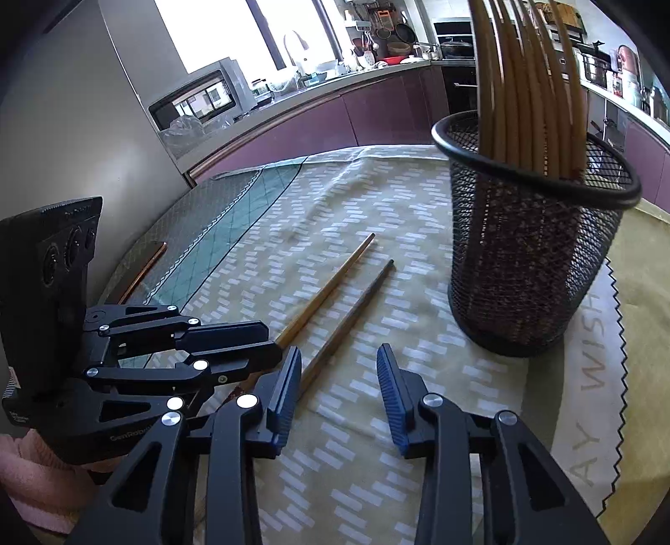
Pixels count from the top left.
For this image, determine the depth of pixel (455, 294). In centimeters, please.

12.7 centimeters.

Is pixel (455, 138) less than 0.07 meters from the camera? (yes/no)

No.

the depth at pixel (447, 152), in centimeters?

6.9 centimeters.

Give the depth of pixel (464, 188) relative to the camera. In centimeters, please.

7.9 centimeters.

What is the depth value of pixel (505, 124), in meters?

0.082 meters.

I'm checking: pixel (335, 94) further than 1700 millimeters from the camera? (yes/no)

No.

